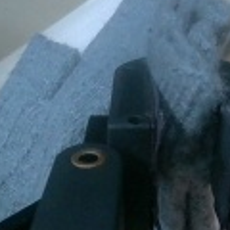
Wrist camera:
1. Give me the direct distance from the surface at (177, 217) to the glove at pixel (47, 106). In cm, please.
The vector from the surface at (177, 217) to the glove at pixel (47, 106) has a length of 7.6 centimeters.
2. What is the distance between the camera and the surface at (112, 184), in cm?
The z-distance from the camera to the surface at (112, 184) is 6.7 centimeters.
3. Which is farther from the spot the photo was taken from, the glove at pixel (47, 106) or the surface at (221, 72)?
Between the glove at pixel (47, 106) and the surface at (221, 72), the more distant from the lens is the glove at pixel (47, 106).
4. dist the surface at (177, 96) to the surface at (179, 27), in cm?
The distance from the surface at (177, 96) to the surface at (179, 27) is 3.1 centimeters.
5. What's the range from the camera to the surface at (177, 96), in cm?
In camera coordinates, the surface at (177, 96) has a depth of 9.6 centimeters.
